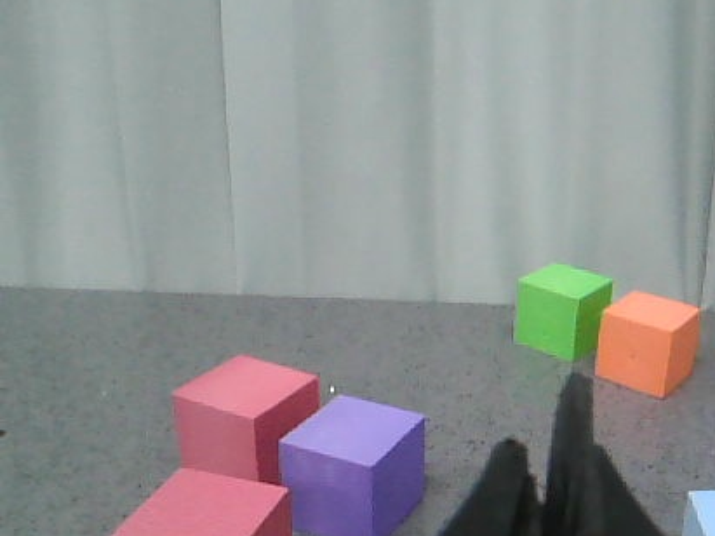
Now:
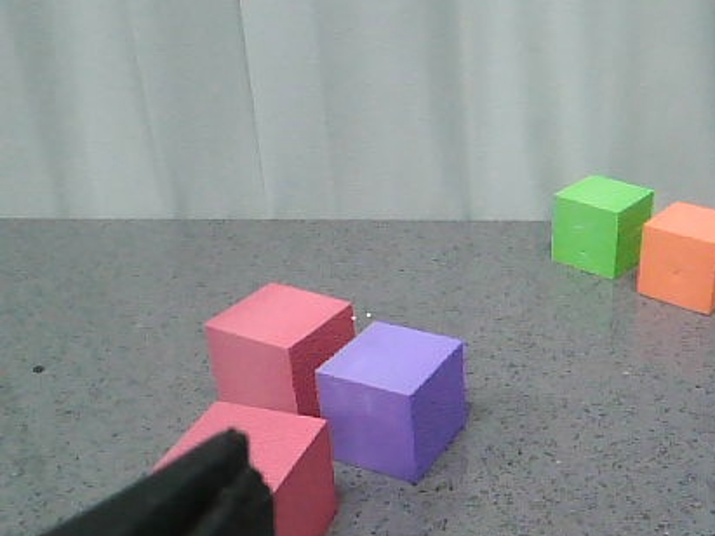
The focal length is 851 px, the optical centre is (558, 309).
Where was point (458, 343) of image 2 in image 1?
[420, 418]
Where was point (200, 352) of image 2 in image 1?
[164, 421]
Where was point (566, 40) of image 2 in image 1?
[534, 137]
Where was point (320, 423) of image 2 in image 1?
[282, 492]
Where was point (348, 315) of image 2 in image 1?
[314, 389]
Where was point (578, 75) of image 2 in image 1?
[544, 169]
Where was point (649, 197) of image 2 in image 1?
[608, 285]
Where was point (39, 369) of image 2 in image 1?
[0, 433]
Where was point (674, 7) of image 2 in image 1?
[635, 112]
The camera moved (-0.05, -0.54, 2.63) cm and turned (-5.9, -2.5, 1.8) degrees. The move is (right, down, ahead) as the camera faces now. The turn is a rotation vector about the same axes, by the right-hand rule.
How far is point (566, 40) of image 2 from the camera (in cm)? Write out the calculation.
In image 1: (534, 137)
Lens distortion: small
Without the rotation = (534, 137) rotated by (5.9, 2.5, -1.8) degrees = (564, 44)
Parallax in y = 44 - 40 = 4 px, too small to triangulate
Depth ~ 73.2 cm
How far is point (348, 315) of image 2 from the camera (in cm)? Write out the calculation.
In image 1: (314, 389)
Lens distortion: small
Without the rotation = (314, 389) rotated by (5.9, 2.5, -1.8) degrees = (356, 308)
Parallax in x = 356 - 348 = 8 px, too small to triangulate
Depth ~ 52.9 cm
